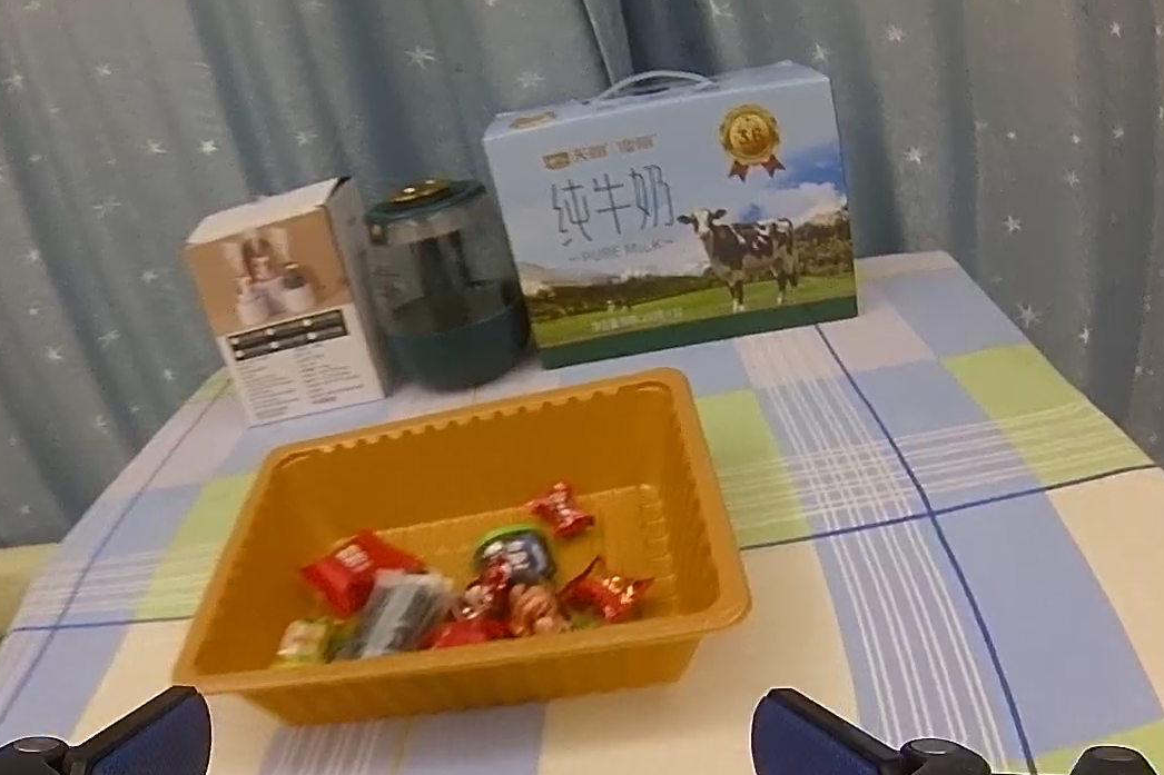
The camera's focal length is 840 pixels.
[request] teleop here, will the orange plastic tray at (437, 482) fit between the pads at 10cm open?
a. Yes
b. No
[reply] b.
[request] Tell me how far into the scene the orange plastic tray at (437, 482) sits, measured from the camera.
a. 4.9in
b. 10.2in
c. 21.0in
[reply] c.
